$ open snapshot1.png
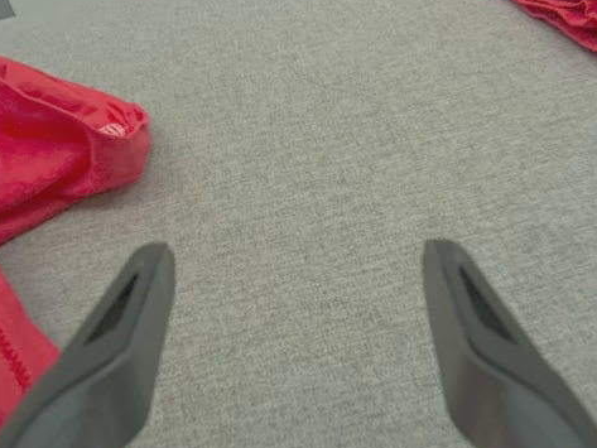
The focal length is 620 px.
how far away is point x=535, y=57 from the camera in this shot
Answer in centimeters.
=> 26.2 cm
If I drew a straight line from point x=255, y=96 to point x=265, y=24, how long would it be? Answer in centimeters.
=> 7.2 cm
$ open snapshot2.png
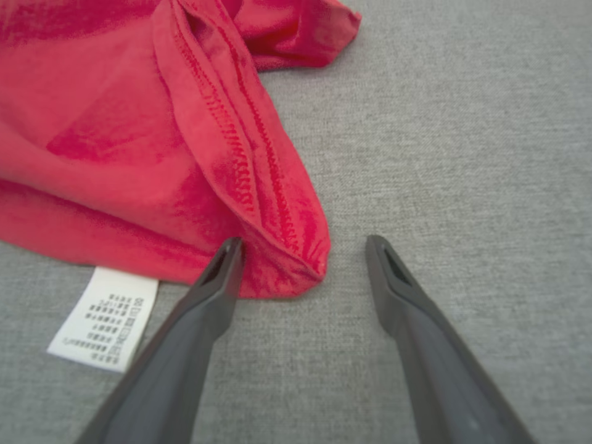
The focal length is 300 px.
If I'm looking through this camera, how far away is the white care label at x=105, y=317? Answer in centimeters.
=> 10.0 cm
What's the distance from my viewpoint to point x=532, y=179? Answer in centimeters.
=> 10.5 cm
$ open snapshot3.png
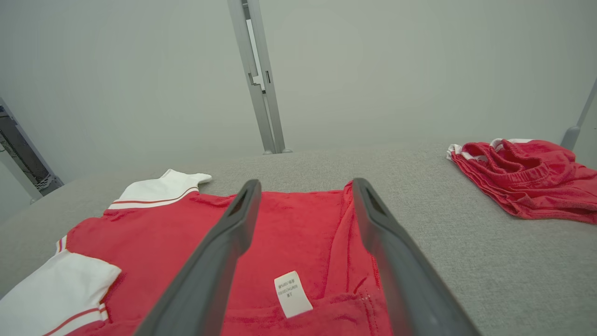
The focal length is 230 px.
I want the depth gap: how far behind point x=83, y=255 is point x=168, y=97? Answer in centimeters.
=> 47.8 cm
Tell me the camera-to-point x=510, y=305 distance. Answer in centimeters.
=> 18.4 cm
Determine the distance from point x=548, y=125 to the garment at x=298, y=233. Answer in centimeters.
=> 92.5 cm
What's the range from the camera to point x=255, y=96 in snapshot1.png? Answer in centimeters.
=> 26.3 cm
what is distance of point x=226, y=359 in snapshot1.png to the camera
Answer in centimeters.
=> 17.4 cm
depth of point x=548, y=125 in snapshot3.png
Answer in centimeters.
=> 69.2 cm
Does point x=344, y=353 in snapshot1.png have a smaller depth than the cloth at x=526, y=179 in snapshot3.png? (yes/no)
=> yes
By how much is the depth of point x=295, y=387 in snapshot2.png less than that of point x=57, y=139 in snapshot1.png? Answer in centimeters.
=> 12.9 cm
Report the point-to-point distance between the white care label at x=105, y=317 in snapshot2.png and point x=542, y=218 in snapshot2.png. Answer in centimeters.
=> 14.8 cm
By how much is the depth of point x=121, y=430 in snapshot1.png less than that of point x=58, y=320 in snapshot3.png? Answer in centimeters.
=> 13.7 cm
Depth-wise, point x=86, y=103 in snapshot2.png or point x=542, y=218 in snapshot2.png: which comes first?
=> point x=542, y=218 in snapshot2.png
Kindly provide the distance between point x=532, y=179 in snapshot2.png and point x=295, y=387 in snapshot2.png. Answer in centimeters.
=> 10.5 cm
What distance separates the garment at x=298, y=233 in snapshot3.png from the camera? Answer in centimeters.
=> 27.5 cm
